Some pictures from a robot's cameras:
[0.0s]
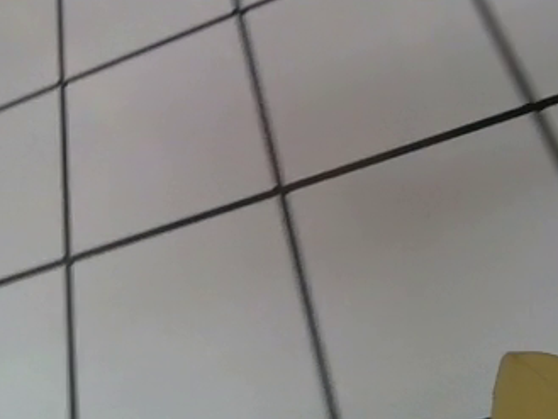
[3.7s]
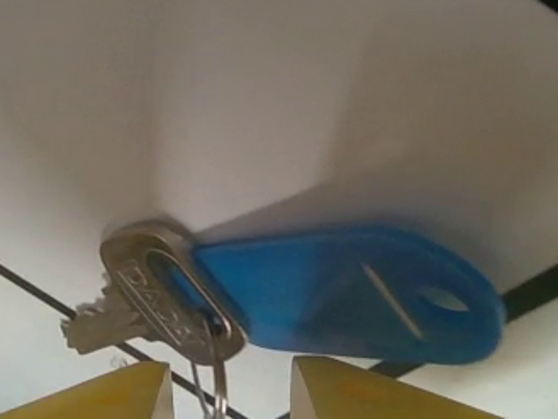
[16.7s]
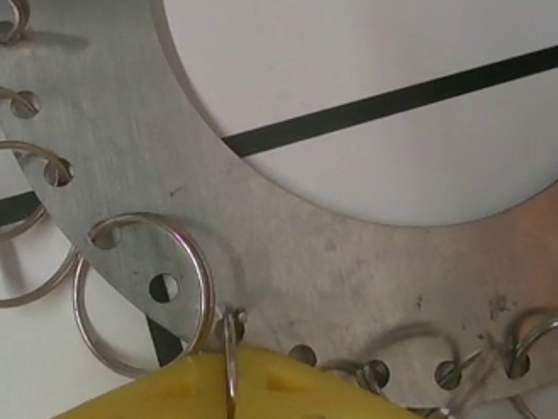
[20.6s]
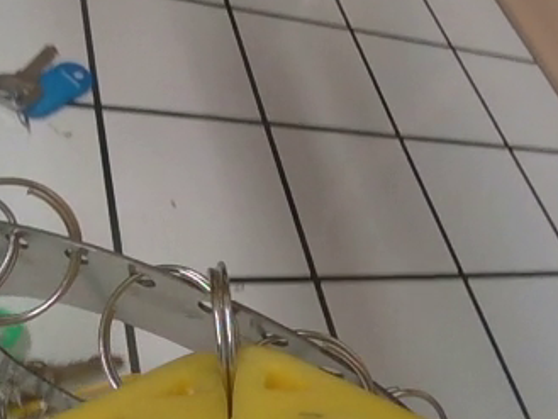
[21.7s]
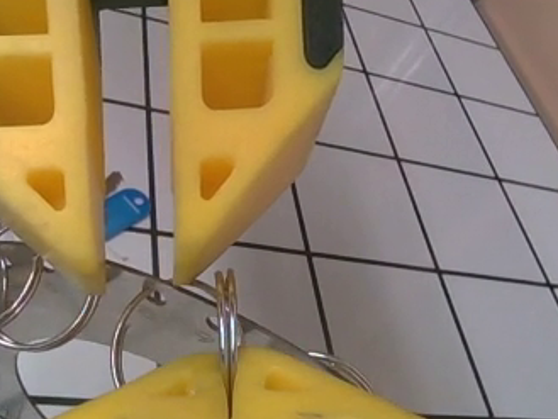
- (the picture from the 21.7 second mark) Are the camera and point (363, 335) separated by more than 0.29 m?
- yes
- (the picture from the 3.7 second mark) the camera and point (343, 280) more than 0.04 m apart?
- yes
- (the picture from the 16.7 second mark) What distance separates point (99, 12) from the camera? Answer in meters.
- 0.103 m.
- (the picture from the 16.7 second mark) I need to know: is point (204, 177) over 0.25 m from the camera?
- no
